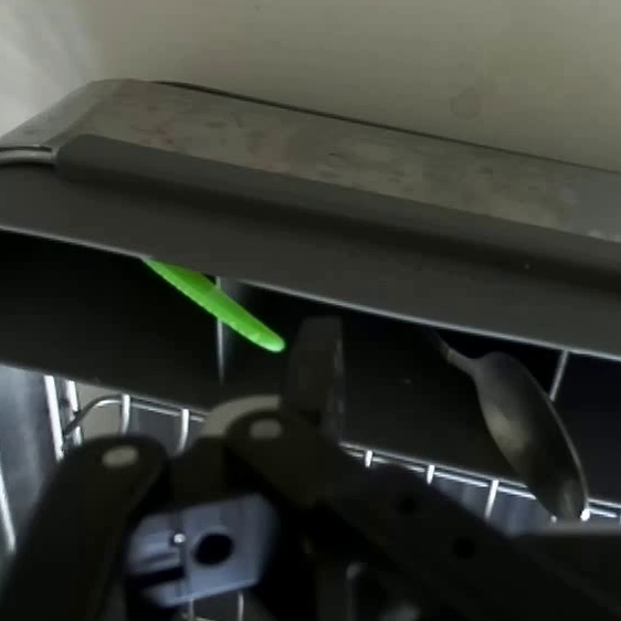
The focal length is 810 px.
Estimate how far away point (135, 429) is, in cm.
41.1
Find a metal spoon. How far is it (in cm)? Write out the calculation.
Pixel: (519, 413)
Edge pixels: (490, 433), (547, 397)
Size in pixels = √((547 - 490)² + (433 - 397)²) = 67 px
Real size ≈ 2.0 cm
Distance from the camera = focal length · real size / size in pixels = 810 · 2.0 / 67 = 24.2 cm
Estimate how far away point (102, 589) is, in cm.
8.4
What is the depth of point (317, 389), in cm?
12.7
